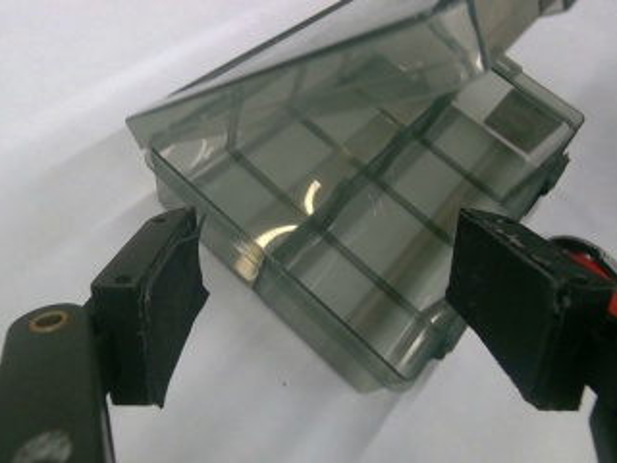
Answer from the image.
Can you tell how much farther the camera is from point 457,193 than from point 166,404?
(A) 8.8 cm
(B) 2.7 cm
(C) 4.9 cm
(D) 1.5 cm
A
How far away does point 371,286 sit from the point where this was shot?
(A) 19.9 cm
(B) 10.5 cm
A
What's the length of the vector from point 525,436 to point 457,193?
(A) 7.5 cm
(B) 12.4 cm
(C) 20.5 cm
B
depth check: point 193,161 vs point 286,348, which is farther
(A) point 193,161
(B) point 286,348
A
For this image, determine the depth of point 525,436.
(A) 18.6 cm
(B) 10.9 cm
A
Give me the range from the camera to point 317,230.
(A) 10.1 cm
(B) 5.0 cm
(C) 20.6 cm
C
